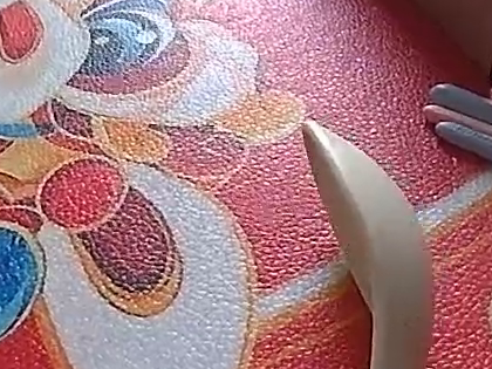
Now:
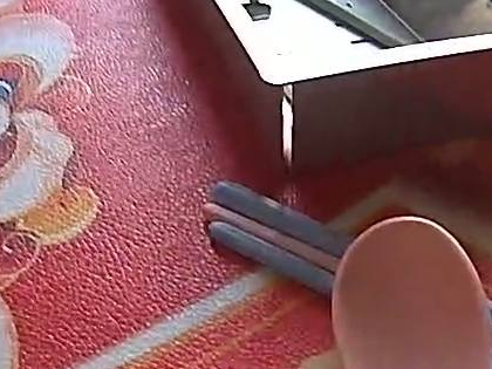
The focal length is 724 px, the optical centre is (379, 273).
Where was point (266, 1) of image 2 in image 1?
out of view
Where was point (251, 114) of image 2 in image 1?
[440, 24]
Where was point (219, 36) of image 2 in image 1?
out of view
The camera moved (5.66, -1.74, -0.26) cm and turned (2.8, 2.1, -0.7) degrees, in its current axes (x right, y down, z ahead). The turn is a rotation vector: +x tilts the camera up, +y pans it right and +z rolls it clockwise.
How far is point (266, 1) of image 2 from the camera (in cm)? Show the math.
Same point in image 1: out of view, so can't triangulate
Depth by eye ~ 30.1 cm
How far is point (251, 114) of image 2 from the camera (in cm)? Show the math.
Same point in image 1: (440, 24)
Lens distortion: too large to triangulate
Depth by eye ~ 24.1 cm
